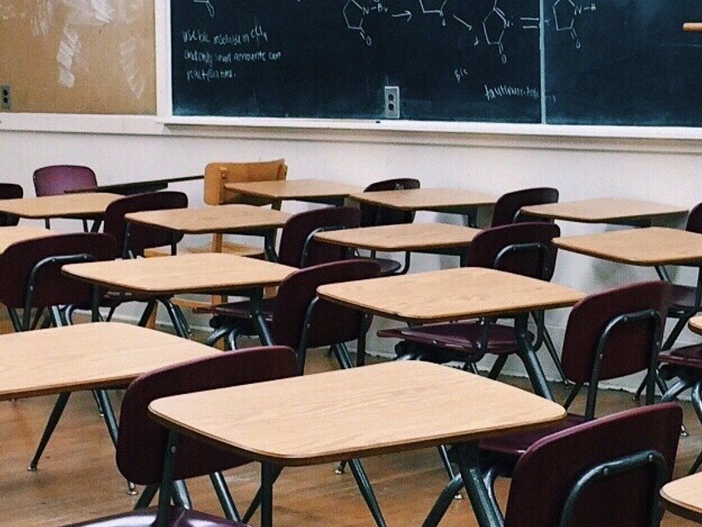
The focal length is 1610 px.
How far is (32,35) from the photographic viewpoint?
952 cm

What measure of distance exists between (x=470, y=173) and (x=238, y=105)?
5.18 ft

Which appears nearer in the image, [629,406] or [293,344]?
[293,344]

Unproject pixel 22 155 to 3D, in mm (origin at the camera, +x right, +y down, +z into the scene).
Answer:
(-2003, -660, 9723)

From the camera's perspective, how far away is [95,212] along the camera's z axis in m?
6.26

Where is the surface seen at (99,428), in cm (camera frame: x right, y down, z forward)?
(-91, 60, 584)

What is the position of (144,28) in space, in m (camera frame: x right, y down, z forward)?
(-1.14, -1.30, 8.80)

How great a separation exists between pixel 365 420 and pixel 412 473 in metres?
2.55

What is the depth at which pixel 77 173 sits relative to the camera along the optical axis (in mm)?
7863

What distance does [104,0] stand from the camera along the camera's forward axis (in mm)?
9009

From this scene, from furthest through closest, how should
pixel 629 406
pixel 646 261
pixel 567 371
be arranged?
pixel 629 406 → pixel 646 261 → pixel 567 371

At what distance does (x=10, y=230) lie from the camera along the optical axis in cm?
552

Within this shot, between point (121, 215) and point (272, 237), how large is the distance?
624 mm

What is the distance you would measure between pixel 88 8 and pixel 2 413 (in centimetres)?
364

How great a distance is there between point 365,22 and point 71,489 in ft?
11.0

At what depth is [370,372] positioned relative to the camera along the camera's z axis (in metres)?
3.11

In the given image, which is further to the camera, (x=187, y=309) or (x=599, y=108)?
(x=187, y=309)

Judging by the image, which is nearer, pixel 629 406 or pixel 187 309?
pixel 629 406

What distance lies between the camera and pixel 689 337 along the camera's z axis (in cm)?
666

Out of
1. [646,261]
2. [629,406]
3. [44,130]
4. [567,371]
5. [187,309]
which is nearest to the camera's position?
[567,371]

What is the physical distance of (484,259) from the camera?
17.2 feet

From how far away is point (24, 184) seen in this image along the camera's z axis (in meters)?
9.66

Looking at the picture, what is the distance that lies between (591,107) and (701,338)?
106 centimetres
